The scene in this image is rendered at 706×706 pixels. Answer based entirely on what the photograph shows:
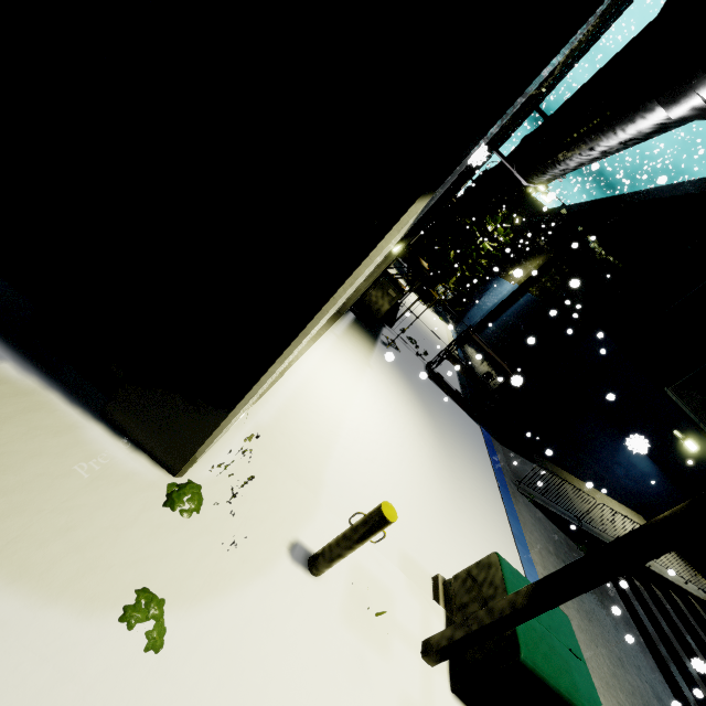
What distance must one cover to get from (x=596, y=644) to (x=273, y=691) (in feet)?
25.9

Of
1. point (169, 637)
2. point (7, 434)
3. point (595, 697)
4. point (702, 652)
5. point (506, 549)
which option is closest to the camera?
point (169, 637)

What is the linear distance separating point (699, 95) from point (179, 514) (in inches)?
218

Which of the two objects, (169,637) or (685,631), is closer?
(169,637)

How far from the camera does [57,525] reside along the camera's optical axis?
256 cm

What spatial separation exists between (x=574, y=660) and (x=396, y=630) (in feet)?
7.06

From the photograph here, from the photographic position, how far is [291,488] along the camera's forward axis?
14.3 feet

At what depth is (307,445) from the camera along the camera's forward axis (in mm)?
5371

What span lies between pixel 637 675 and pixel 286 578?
907cm

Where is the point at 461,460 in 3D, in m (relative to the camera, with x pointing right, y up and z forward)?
(2.87, -2.84, 9.31)

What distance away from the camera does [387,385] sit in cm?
945

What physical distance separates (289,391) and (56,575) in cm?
390

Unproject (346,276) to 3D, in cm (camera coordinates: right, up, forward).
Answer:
(-4, 54, 249)

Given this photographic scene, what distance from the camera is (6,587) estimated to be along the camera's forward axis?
2176mm

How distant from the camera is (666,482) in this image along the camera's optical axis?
13305 millimetres

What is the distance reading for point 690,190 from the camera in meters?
11.9

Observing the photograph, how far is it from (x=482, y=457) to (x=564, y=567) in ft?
25.0

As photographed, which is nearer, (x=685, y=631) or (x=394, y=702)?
(x=394, y=702)

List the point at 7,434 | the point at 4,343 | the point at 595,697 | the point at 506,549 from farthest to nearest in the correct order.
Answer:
the point at 506,549 > the point at 595,697 > the point at 4,343 > the point at 7,434

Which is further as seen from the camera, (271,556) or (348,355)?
(348,355)

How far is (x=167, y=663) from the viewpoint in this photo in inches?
96.3

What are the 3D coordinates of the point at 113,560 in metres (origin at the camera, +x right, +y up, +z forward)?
(-1.79, -1.55, 2.63)

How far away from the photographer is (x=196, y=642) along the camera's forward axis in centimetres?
264
